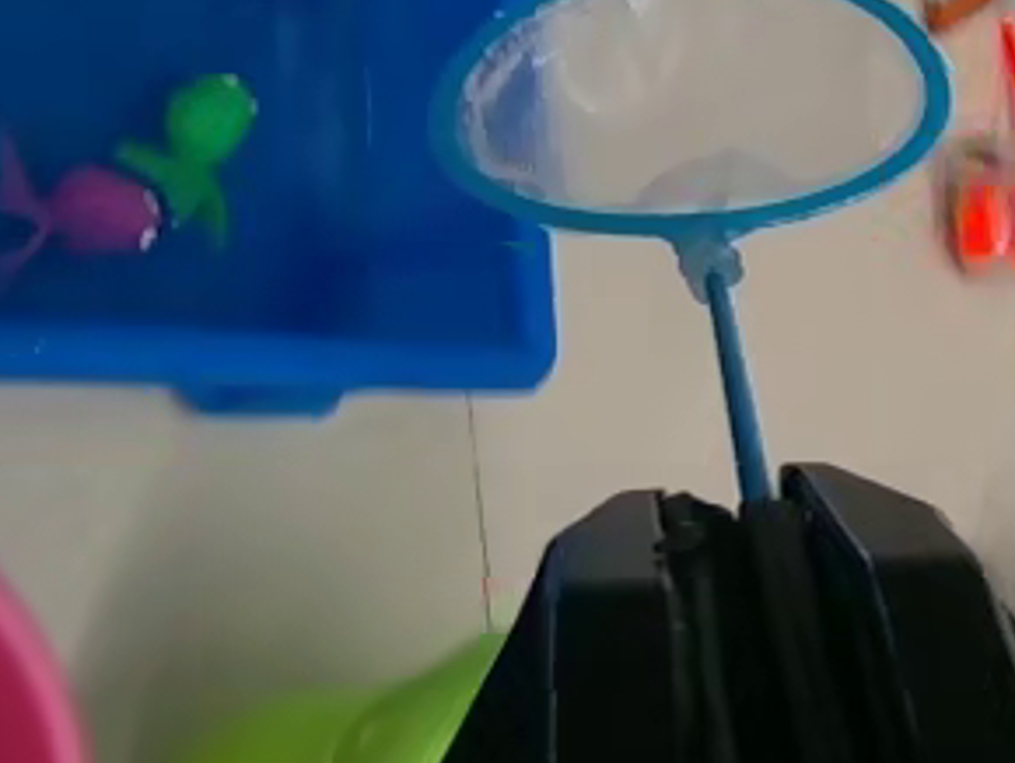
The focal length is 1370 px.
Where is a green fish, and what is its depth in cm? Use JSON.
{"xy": [208, 113], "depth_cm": 30.0}
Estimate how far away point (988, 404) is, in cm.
56.2
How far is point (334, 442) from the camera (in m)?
0.324
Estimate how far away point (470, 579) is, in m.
0.356
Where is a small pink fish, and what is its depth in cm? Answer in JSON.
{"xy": [99, 208], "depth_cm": 28.5}
